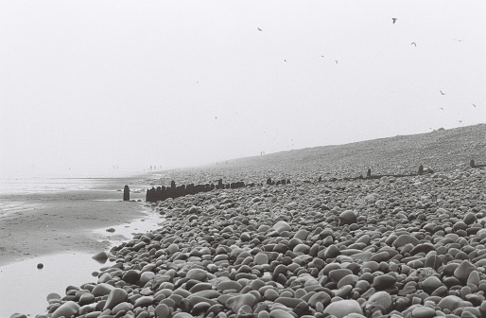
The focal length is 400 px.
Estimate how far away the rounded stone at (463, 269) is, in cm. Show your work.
Edges: (471, 262), (457, 278)
Actual span ≈ 22.7 cm
Span in pixels = √((471 − 457)² + (278 − 262)²) = 21 px
Depth = focal length × actual span / span in pixels = 400 × 22.7 / 21 = 432.4 cm
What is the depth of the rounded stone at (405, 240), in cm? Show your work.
Edges: (393, 243), (418, 240)
Actual span ≈ 34.4 cm
Span in pixels = √((418 − 393)² + (243 − 240)²) = 25 px
Depth = focal length × actual span / span in pixels = 400 × 34.4 / 25 = 550.4 cm
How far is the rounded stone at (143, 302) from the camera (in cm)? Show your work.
Edges: (134, 302), (153, 300)
Actual span ≈ 21.0 cm
Span in pixels = √((153 − 134)² + (302 − 300)²) = 19 px
Depth = focal length × actual span / span in pixels = 400 × 21.0 / 19 = 442.1 cm
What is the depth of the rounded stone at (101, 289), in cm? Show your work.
Edges: (91, 291), (114, 287)
Actual span ≈ 29.6 cm
Span in pixels = √((114 − 91)² + (291 − 287)²) = 23 px
Depth = focal length × actual span / span in pixels = 400 × 29.6 / 23 = 514.8 cm
